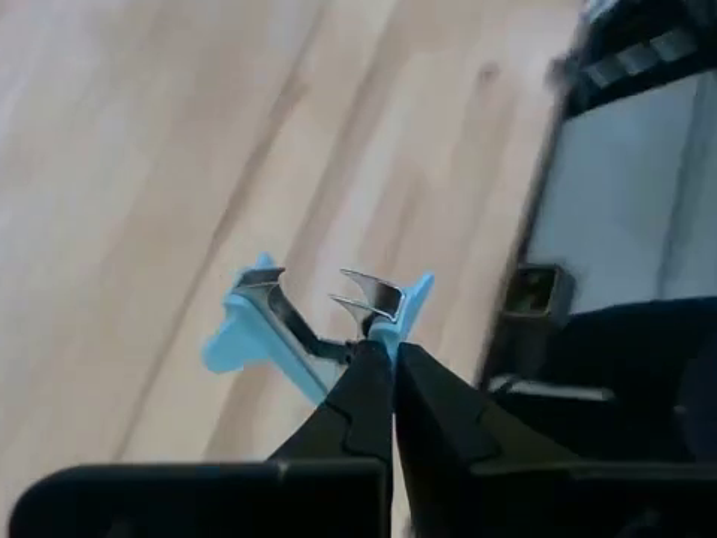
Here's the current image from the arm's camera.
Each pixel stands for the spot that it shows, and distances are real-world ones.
Between the spot at (214, 172) and the spot at (42, 175), the distance is 8.7 centimetres.
Measured in 3D, the distance from the spot at (172, 144) to the spot at (336, 162) is 10.5 centimetres.
The depth gap between the spot at (478, 398) and the farther spot at (432, 235) is 28.6 centimetres.
The spot at (478, 398) and the spot at (538, 322) are 32.0 centimetres apart.
